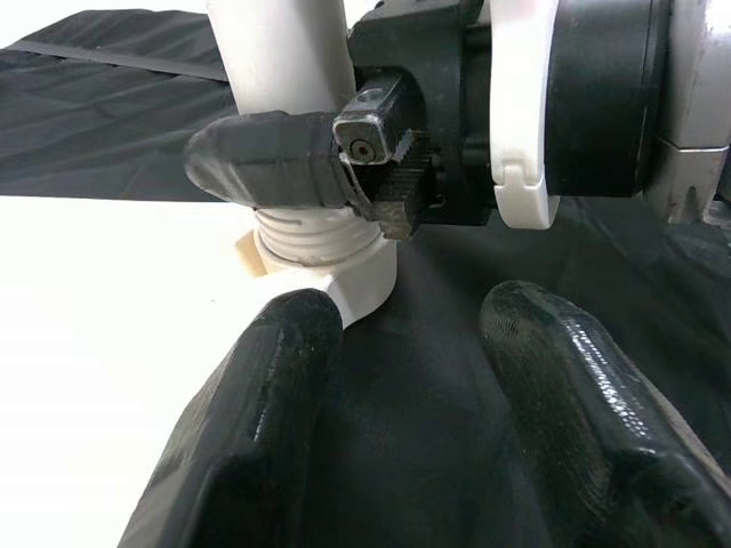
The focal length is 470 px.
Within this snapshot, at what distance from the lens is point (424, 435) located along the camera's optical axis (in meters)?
0.15

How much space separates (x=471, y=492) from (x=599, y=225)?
0.15 m

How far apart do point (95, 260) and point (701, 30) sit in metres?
0.23

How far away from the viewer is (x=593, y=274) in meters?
0.20

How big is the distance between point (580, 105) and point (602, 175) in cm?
1.6

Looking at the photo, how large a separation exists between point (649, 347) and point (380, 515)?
4.77 inches

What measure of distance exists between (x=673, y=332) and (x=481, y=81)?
14.5 cm

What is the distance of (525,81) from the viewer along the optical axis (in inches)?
3.48

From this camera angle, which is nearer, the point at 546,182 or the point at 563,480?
the point at 563,480

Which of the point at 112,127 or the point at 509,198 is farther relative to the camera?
the point at 112,127

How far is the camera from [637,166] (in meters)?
0.10

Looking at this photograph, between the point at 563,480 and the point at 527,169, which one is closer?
the point at 563,480

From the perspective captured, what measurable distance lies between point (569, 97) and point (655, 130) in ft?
0.06

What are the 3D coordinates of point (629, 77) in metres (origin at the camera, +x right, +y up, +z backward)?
(0.050, 0.037, -0.088)

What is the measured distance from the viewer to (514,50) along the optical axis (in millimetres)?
88

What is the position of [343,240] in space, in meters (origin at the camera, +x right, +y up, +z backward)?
(-0.008, 0.011, -0.153)

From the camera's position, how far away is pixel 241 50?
4.79 inches

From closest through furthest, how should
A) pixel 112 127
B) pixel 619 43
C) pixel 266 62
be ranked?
1. pixel 619 43
2. pixel 266 62
3. pixel 112 127

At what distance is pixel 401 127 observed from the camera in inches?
3.91

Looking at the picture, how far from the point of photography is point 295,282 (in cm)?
16.0

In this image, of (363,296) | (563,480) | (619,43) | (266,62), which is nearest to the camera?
(563,480)

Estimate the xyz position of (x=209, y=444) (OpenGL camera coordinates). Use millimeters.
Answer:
(-19, -21, -57)

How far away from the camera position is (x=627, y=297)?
19.6cm
